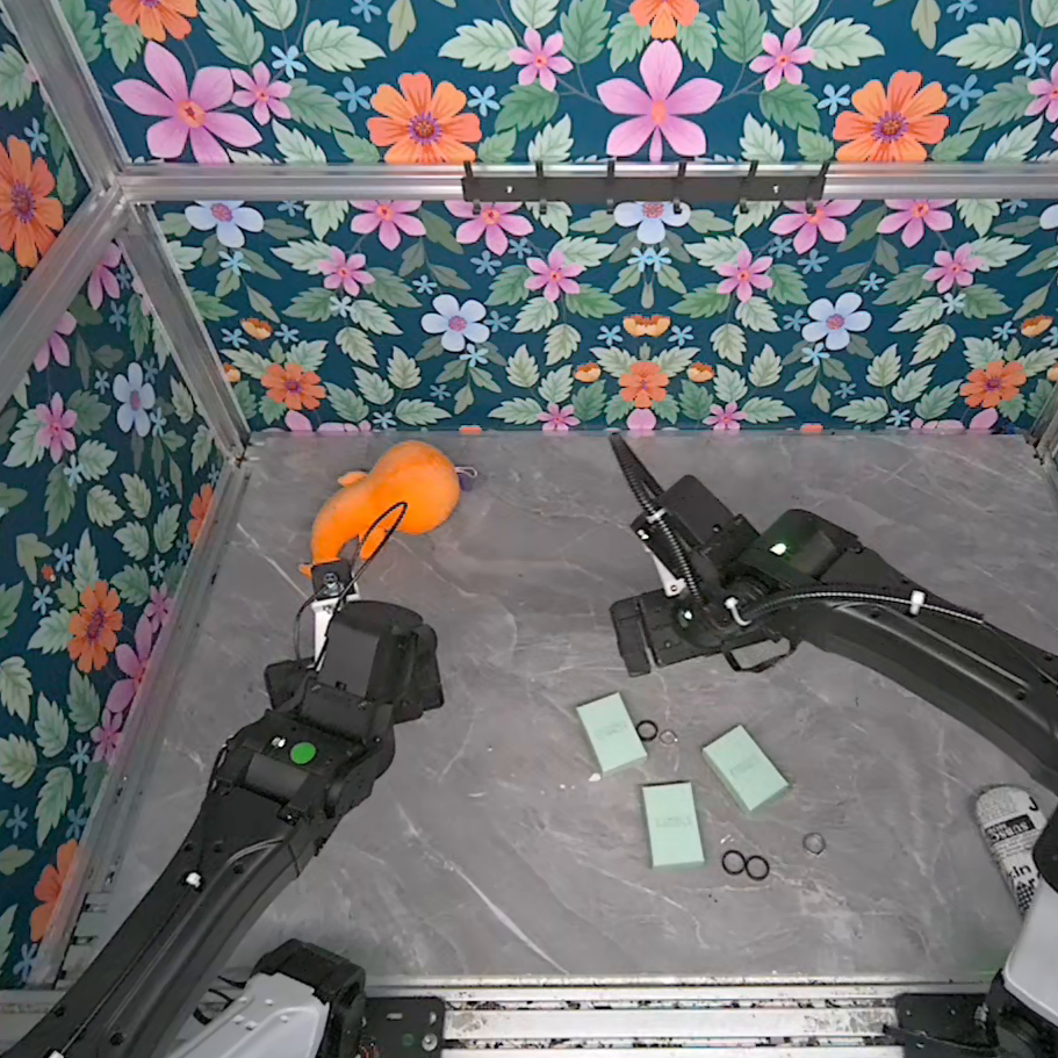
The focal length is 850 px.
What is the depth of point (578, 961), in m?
0.803
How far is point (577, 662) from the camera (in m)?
0.998
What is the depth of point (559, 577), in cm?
108.9
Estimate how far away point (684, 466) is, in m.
1.206
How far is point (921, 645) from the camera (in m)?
0.518
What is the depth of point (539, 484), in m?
1.185
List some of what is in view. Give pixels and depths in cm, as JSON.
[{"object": "mint green box lid", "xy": [673, 828], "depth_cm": 85.6}, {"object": "aluminium base rail", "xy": [792, 1051], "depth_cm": 75.7}]
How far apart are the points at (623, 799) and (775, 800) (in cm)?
15.9
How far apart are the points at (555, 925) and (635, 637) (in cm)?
30.8
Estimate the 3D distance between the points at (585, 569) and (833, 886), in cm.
46.3
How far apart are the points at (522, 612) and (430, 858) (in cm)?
30.3
